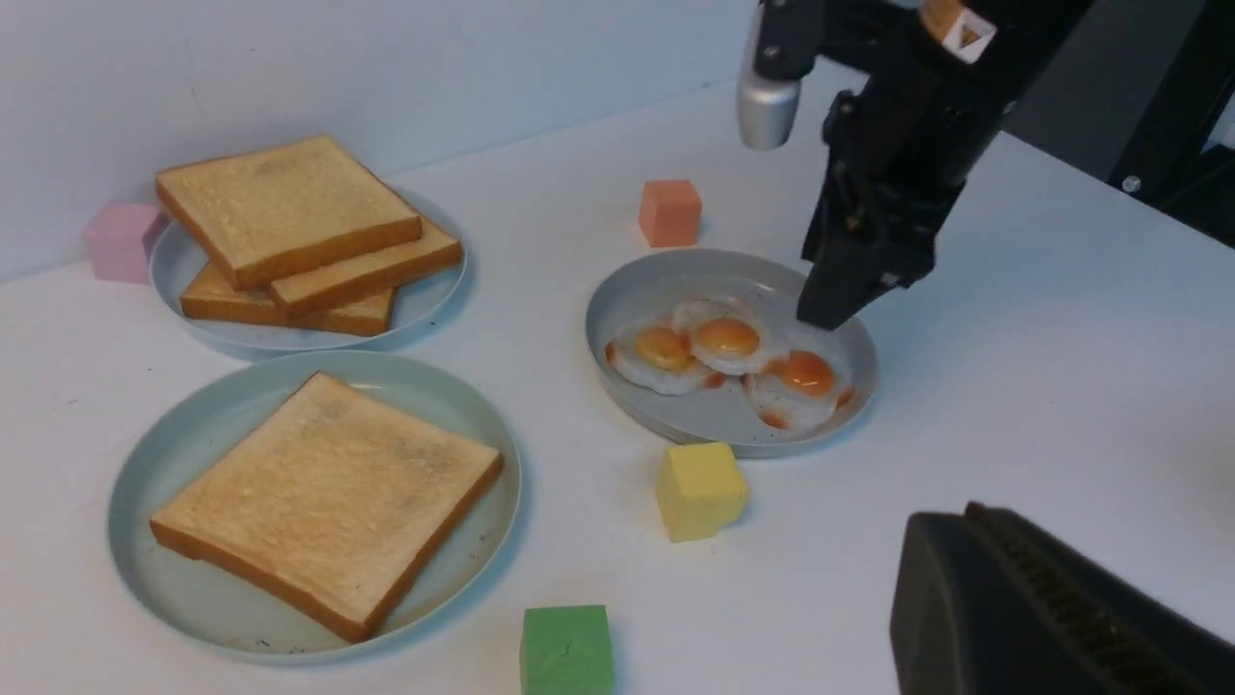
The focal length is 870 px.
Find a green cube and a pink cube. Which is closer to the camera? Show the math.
Green cube: at (567, 643), depth ≈ 35.2 cm
Pink cube: at (126, 225), depth ≈ 52.0 cm
Compare the depths: 35.2 < 52.0
Answer: green cube
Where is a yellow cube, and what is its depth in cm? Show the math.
Pixel: (700, 486)
Endpoints: (692, 445), (711, 537)
Span in pixels = √((711 - 692)² + (537 - 445)²) = 94 px
True span ≈ 4.7 cm
Depth = focal length · true span / span in pixels = 870 · 4.7 / 94 = 43.5 cm
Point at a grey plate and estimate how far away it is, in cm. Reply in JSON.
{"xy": [199, 599], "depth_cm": 37.7}
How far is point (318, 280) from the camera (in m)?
0.504
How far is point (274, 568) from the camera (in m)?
0.375
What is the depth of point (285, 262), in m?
0.494
